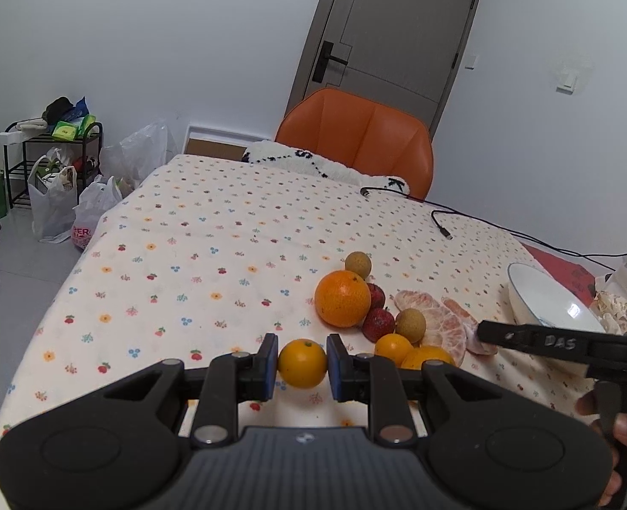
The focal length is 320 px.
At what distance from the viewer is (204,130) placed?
1.516m

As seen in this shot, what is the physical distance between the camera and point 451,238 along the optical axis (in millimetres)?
474

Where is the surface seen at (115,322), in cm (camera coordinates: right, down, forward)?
(-12.5, 4.2, 16.8)

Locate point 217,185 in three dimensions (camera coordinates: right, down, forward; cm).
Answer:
(-12.3, -8.9, 38.6)

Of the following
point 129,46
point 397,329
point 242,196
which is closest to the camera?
point 397,329

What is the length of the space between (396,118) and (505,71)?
874 mm

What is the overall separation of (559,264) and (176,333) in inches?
32.81

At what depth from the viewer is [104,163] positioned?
127.4 centimetres

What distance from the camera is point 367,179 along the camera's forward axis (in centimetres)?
87.2

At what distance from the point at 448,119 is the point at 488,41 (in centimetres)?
55.6

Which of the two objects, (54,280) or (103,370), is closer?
(103,370)

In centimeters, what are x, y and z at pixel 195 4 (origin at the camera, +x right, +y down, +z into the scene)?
(-57.8, -126.5, 113.3)

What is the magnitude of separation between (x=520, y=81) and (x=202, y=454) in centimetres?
164.7

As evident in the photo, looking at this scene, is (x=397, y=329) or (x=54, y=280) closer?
(x=397, y=329)

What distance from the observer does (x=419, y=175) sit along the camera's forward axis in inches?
33.76

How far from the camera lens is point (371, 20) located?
1321 mm

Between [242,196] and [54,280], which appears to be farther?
[54,280]

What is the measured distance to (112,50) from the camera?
1.149 metres

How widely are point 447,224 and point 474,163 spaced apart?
1097mm

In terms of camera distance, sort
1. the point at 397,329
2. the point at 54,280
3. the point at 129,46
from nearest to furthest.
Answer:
the point at 397,329 → the point at 54,280 → the point at 129,46

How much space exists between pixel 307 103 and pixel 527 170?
0.927m

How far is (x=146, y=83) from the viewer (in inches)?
51.56

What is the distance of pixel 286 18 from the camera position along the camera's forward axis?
127.2 centimetres
